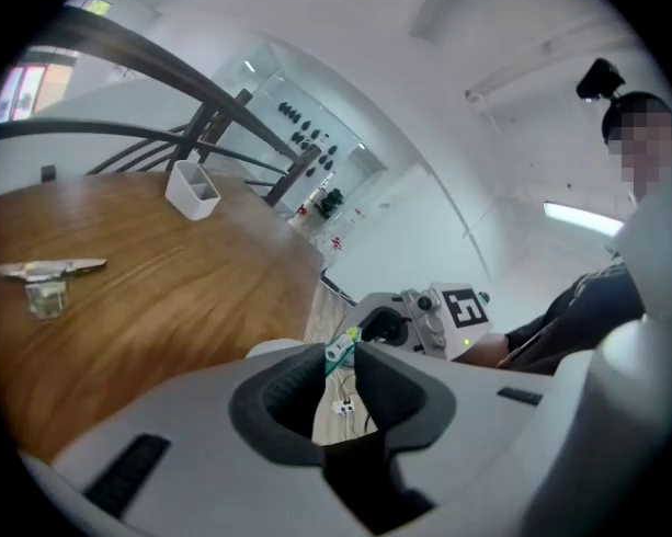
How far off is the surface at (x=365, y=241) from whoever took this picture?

2.12 meters

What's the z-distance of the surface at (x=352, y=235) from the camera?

2.61 meters

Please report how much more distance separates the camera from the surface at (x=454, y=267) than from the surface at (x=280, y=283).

1.76 meters

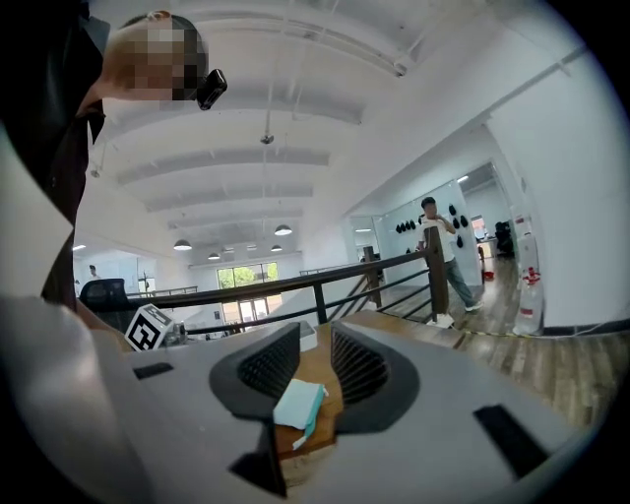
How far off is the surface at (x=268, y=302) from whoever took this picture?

6.28 meters

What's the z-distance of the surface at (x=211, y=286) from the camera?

5.37 meters

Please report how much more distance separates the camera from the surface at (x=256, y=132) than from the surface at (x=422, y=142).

0.95 meters

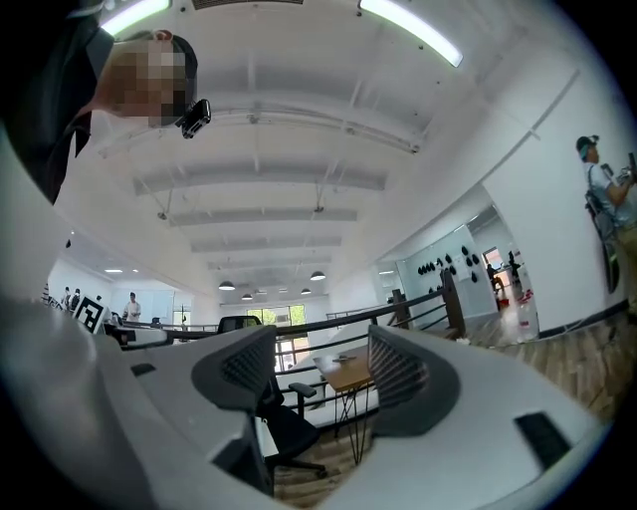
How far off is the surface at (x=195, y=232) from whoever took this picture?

3.74 meters

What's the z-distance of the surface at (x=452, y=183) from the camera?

1.69 meters

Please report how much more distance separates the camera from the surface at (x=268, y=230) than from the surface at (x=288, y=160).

1.92 meters

